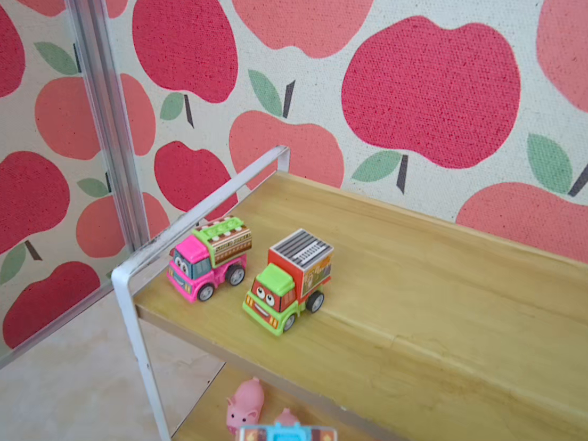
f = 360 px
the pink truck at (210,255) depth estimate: 8 inches
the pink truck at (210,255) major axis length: 2 inches
